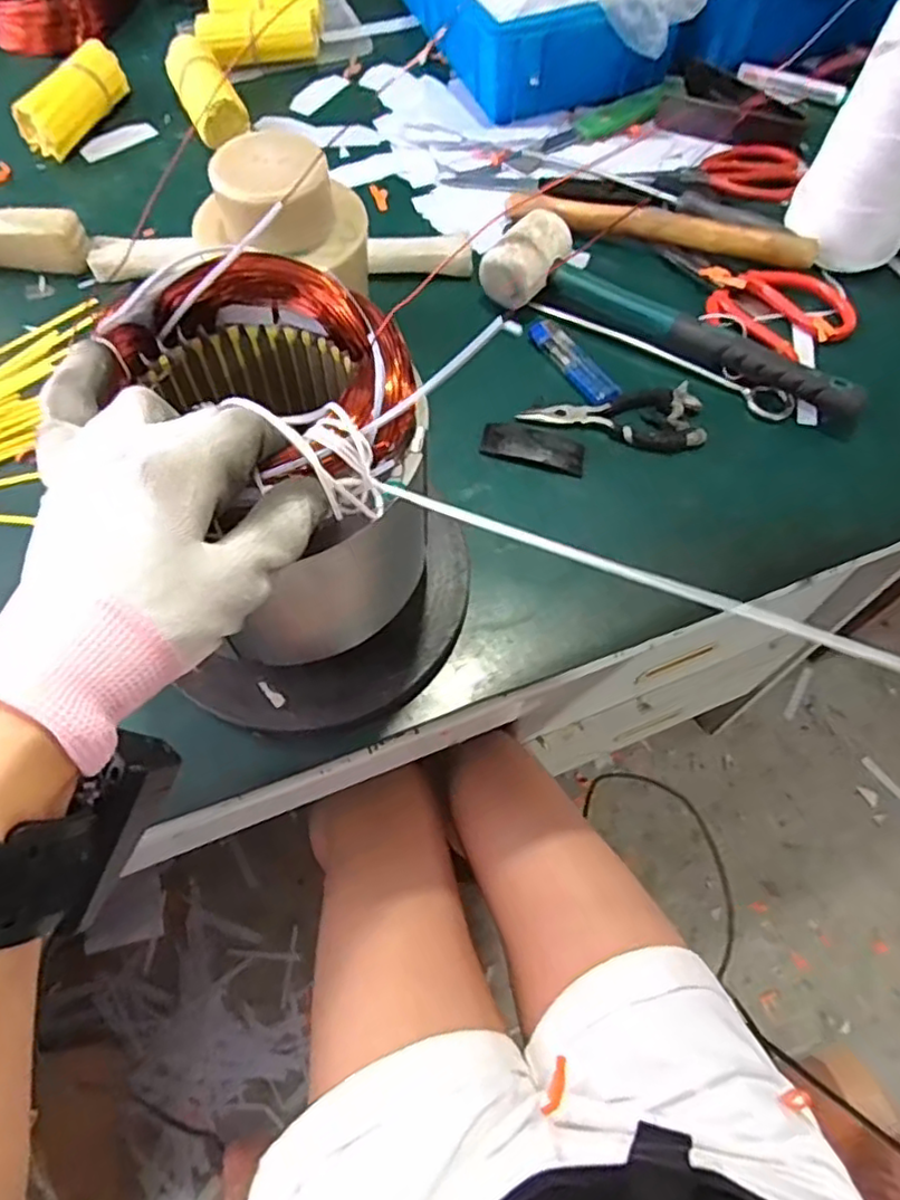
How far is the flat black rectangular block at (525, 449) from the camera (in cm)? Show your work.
Edge pixels: (482, 435), (583, 459)
Real size ≈ 7.3 cm
Size in the image = √((583 - 482)² + (459 - 435)²) = 104 px
Focal length ≈ 700 px
Depth = focal length × real size / size in the image = 700 × 7.3 / 104 = 49.1 cm
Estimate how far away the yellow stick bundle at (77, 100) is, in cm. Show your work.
Edge pixels: (115, 54), (25, 143)
Real size ≈ 11.6 cm
Size in the image = √((115 - 25)² + (143 - 54)²) = 127 px
Depth = focal length × real size / size in the image = 700 × 11.6 / 127 = 63.9 cm
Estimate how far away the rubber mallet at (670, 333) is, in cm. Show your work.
Edge pixels: (502, 236), (842, 431)
Real size ≈ 28.8 cm
Size in the image = √((842 - 502)² + (431 - 236)²) = 392 px
Depth = focal length × real size / size in the image = 700 × 28.8 / 392 = 51.4 cm
